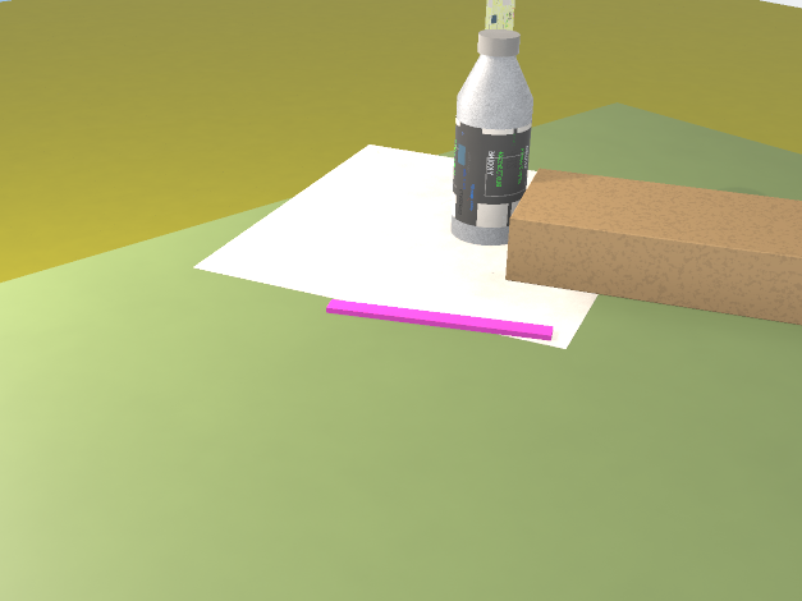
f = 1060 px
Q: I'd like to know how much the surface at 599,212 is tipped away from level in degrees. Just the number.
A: 0
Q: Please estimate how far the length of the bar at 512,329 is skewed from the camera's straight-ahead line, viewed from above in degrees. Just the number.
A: 78
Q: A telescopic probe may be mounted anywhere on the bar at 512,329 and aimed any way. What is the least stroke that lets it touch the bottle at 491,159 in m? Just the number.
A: 0.124
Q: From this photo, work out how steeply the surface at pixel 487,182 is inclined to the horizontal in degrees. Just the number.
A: 90
